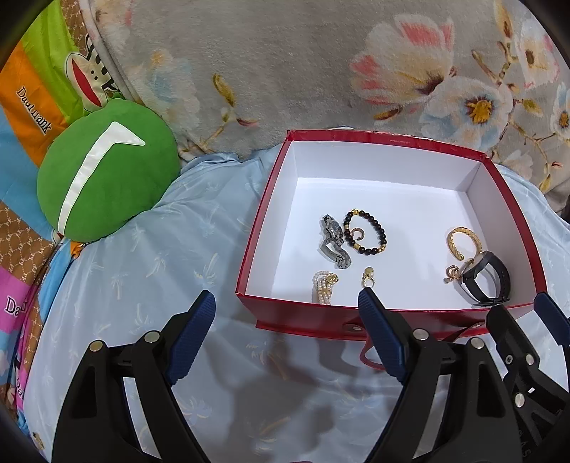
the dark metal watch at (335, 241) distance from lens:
27 cm.
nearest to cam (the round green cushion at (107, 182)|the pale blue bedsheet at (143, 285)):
The pale blue bedsheet.
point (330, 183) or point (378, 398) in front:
Point (378, 398).
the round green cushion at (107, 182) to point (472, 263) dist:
62 cm.
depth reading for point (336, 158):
31 cm.
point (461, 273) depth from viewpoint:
21 cm.
